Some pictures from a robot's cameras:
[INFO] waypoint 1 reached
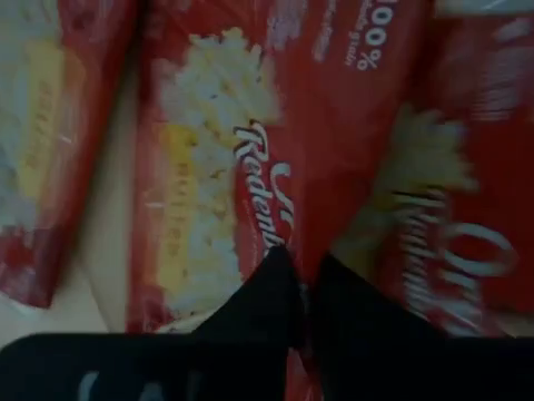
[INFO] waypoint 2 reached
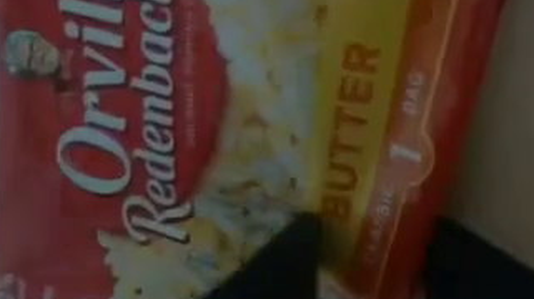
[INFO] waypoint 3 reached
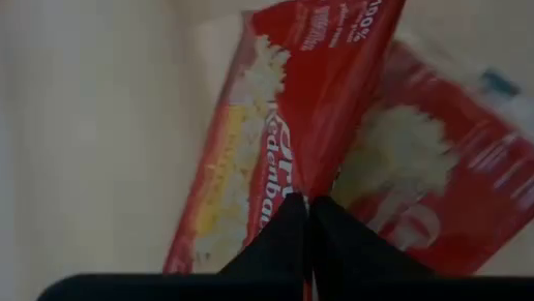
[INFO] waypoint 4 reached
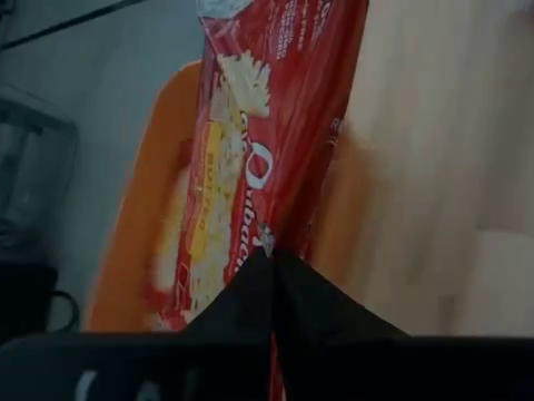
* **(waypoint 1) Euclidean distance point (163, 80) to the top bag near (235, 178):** 1.9 in
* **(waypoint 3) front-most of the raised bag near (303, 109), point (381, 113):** the raised bag near (303, 109)
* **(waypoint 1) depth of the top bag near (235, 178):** 5.5 in
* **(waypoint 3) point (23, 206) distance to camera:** 8.6 in
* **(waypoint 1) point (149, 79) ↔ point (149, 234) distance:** 2.5 in
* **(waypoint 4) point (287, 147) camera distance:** 4.0 in
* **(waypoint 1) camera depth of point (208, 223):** 5.8 in
